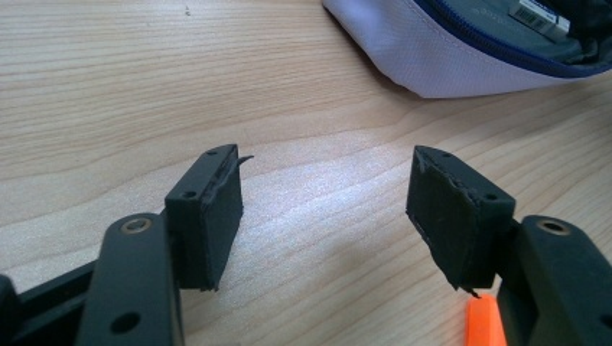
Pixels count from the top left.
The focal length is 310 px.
(1) How do the surface at x=487, y=283 and the surface at x=145, y=39 compare, which is closer to the camera?
Solution: The surface at x=487, y=283
(2) I need to know which of the surface at x=45, y=270 and the surface at x=126, y=153 is farther from the camera.
Solution: The surface at x=126, y=153
(3) Does the surface at x=120, y=35 fall at a range of less than 6 cm from the camera?
Solution: Nope
(4) How far into the scene is the surface at x=147, y=193, counting from the camera (centimetres)?
Solution: Approx. 10 cm
(5) How far are the surface at x=120, y=35 and the surface at x=453, y=120 from each other (centimetres)?
Solution: Approx. 17 cm
(6) How far from the surface at x=45, y=270 is the surface at x=147, y=193 (centimetres)?
Solution: Approx. 3 cm
